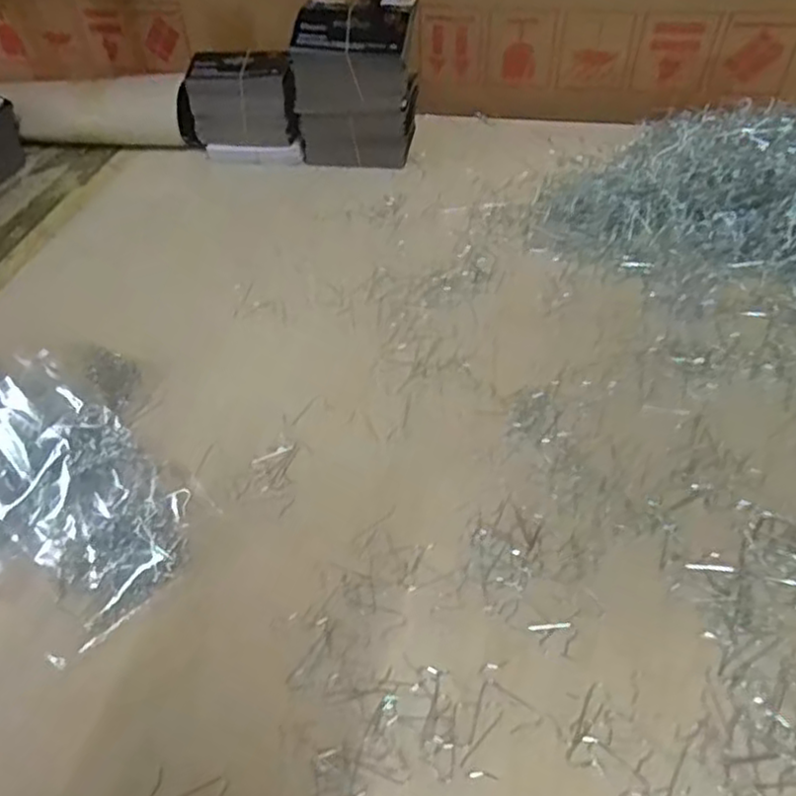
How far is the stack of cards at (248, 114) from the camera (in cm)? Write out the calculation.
Edge pixels: (177, 115), (297, 115)
Real span ≈ 12.0 cm
Apparent span = 297 − 177 = 120 px
Focal length ≈ 700 px
Depth = focal length × real span / apparent span = 700 × 12.0 / 120 = 70.0 cm
